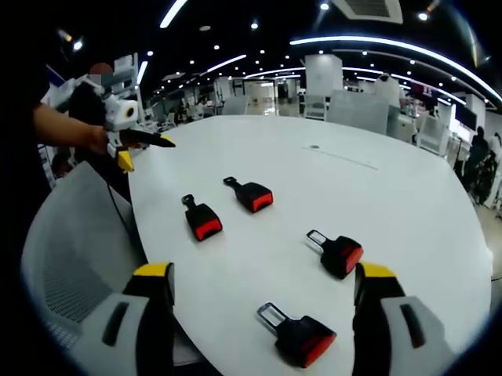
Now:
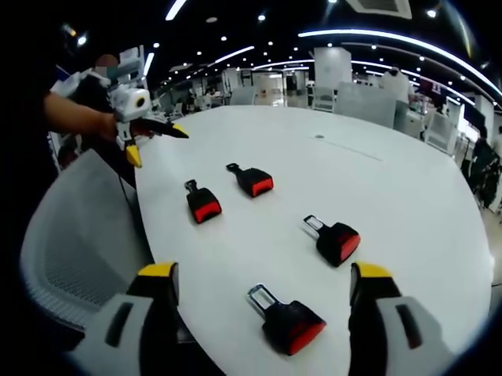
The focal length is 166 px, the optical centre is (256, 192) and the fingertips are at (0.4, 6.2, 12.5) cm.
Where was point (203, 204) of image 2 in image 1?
[204, 222]
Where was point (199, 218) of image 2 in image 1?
[200, 236]
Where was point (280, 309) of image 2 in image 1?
[291, 326]
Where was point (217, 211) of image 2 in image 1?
[218, 229]
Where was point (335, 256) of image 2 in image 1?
[340, 269]
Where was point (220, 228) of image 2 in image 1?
[221, 245]
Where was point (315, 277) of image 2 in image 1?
[322, 291]
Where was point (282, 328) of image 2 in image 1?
[295, 343]
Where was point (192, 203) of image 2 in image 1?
[191, 220]
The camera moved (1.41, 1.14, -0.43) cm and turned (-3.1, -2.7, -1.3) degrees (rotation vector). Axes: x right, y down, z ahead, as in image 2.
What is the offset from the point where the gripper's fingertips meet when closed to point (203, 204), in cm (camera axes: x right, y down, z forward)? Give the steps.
In image 1: (204, 222)
Lens distortion: small
Corrected for the turn = (204, 222) rotated by (3.1, 2.7, 1.3) degrees = (212, 211)
Shift in x = 212 - 203 = 9 px, too small to triangulate
Estimated depth ~ 26.2 cm
Right of the camera ~ -8.7 cm
Down from the camera ~ 2.0 cm
Offset = (right, down, depth) - fingertips = (-8.7, 2.0, 26.2) - (0.4, 6.2, 12.5) = (-9.1, -4.2, 13.7) cm
Between the fingers? no
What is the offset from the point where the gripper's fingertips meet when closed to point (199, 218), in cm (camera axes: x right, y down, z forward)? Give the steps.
In image 1: (200, 236)
Lens distortion: small
Corrected for the turn = (200, 236) rotated by (3.1, 2.7, 1.3) degrees = (208, 225)
Shift in x = 208 - 199 = 9 px, too small to triangulate
Estimated depth ~ 26.2 cm
Right of the camera ~ -9.5 cm
Down from the camera ~ 4.4 cm
Offset = (right, down, depth) - fingertips = (-9.5, 4.4, 26.2) - (0.4, 6.2, 12.5) = (-9.9, -1.8, 13.7) cm
Between the fingers? no
